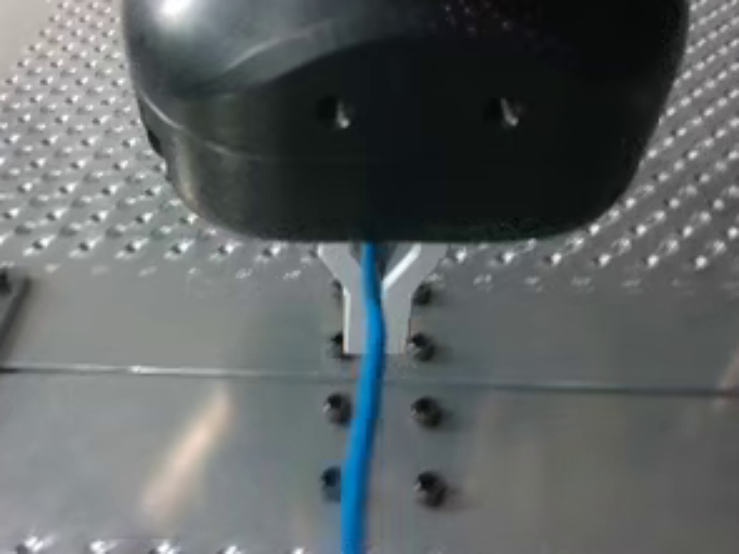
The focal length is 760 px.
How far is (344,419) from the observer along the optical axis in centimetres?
26.1

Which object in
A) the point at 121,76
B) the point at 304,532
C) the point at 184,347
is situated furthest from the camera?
the point at 121,76

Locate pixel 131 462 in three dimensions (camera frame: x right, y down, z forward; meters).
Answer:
(-0.078, 0.061, 0.245)

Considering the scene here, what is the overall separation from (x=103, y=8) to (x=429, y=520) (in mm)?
408

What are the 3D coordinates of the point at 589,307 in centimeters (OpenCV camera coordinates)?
(8.7, 1.2, 30.9)

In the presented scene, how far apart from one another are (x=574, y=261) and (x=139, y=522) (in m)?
0.20

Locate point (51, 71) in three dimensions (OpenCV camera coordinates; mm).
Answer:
(-183, -118, 432)

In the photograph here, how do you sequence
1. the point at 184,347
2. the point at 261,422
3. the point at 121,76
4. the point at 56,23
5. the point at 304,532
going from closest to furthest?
the point at 304,532, the point at 261,422, the point at 184,347, the point at 121,76, the point at 56,23

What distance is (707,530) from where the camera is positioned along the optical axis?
23.9 cm

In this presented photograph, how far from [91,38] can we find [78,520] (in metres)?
0.33

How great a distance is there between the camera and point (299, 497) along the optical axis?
23.9 centimetres

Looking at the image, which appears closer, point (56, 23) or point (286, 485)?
point (286, 485)

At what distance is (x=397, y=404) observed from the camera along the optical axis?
0.27m

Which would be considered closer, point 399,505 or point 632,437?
point 399,505

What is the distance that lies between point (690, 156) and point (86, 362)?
0.992 feet

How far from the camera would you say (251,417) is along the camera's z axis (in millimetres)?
260

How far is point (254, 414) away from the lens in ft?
0.86

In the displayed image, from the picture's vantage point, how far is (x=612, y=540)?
0.769 ft

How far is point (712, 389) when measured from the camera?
28.0 centimetres

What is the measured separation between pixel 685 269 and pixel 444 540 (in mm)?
167

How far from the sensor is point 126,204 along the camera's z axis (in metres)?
0.35

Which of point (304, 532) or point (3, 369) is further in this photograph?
point (3, 369)

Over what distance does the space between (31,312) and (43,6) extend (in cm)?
29.1
